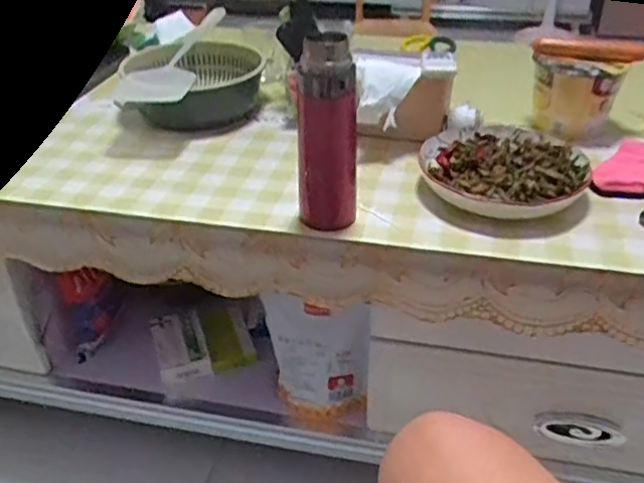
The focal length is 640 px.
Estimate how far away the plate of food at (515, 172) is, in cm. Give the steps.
Endpoints: (420, 172), (591, 172)
Physical size ≈ 22.6 cm
Apparent size = 591 - 420 = 171 px
Depth = focal length · physical size / apparent size = 640 · 22.6 / 171 = 84.6 cm
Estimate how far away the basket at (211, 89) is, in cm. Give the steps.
Endpoints: (120, 76), (266, 61)
Physical size ≈ 24.2 cm
Apparent size = √((266 - 120)² + (76 - 61)²) = 147 px
Depth = focal length · physical size / apparent size = 640 · 24.2 / 147 = 105.4 cm
